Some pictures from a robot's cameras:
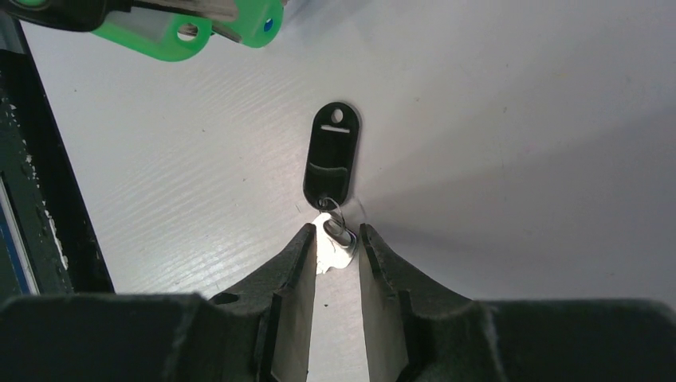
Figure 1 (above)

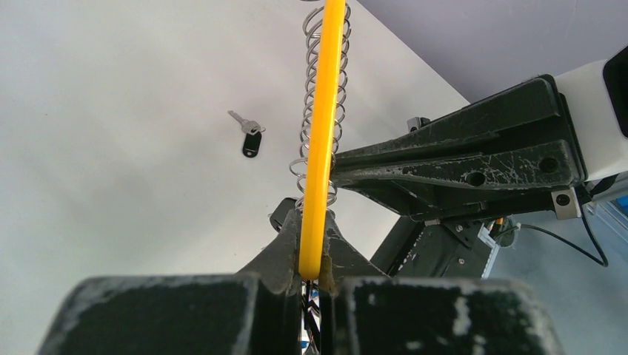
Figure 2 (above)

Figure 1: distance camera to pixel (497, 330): 3 cm
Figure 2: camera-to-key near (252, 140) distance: 46 cm
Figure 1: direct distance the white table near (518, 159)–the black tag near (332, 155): 7 cm
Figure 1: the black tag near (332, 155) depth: 15 cm
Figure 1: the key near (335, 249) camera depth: 16 cm
